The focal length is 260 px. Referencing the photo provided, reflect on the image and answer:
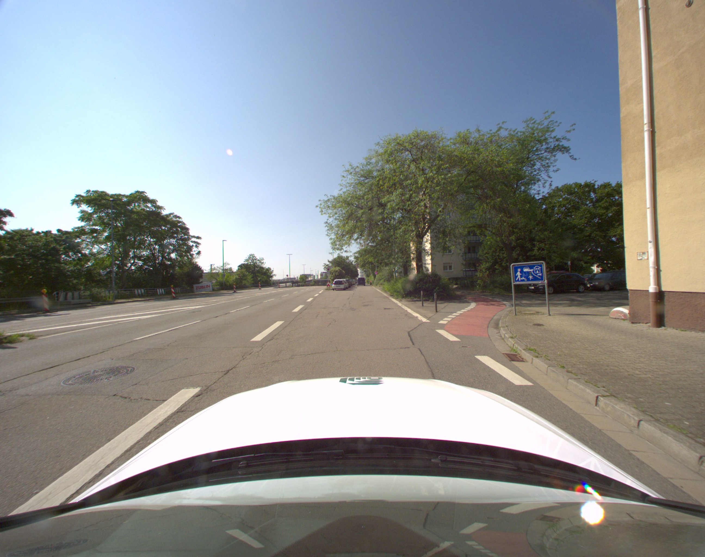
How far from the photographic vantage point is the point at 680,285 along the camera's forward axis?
5762 mm

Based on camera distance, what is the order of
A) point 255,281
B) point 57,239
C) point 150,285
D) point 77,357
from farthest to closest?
1. point 255,281
2. point 150,285
3. point 57,239
4. point 77,357

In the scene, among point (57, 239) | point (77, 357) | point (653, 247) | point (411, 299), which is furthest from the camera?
point (57, 239)

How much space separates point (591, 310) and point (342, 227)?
14146mm

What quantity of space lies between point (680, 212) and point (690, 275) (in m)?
1.36

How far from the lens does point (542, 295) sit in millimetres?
18485

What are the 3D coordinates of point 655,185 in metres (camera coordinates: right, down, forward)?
(6.98, -2.12, 6.17)

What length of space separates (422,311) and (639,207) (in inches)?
285

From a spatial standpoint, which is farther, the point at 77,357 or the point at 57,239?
the point at 57,239

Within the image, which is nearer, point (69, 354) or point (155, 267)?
point (69, 354)

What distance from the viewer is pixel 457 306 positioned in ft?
44.1

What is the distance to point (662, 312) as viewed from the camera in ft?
20.1

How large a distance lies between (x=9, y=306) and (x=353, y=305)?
970 inches

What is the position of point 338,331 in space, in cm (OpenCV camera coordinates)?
(-55, 153, 751)

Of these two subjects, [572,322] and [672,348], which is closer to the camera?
[672,348]

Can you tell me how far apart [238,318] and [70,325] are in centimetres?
536

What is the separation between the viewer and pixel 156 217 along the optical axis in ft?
111

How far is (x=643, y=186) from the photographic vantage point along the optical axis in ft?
21.0

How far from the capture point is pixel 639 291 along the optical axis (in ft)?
21.8

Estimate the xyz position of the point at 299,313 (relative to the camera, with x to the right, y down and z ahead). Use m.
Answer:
(-2.50, 1.59, 11.46)

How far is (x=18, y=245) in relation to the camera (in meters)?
20.4

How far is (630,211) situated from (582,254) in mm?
19015

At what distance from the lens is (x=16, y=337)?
265 inches
